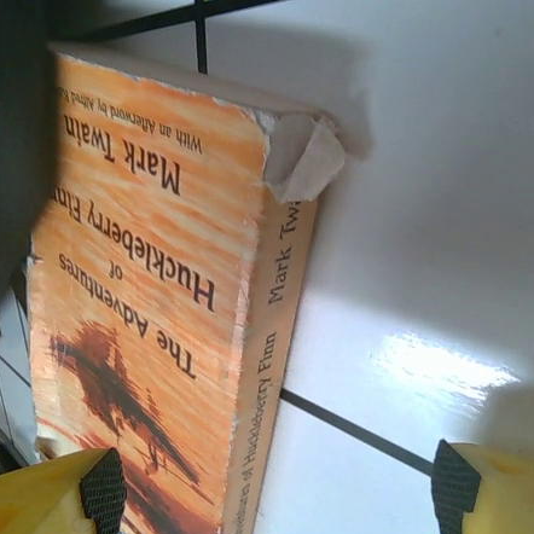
Measured from the fingertips, the orange book @ (146, 279) is 6.7 cm away.
